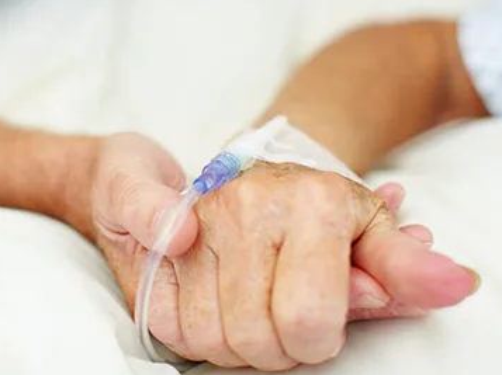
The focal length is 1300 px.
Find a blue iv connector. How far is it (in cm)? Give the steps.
Location: (217, 173)
Edges: (194, 190), (238, 158)
Apparent size = √((238 − 194)² + (190 − 158)²) = 54 px
True size ≈ 2.3 cm
Distance = focal length × true size / apparent size = 1300 × 2.3 / 54 = 55.4 cm
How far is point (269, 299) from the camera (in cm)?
51.8
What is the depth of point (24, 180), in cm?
67.3
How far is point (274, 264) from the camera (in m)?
0.53
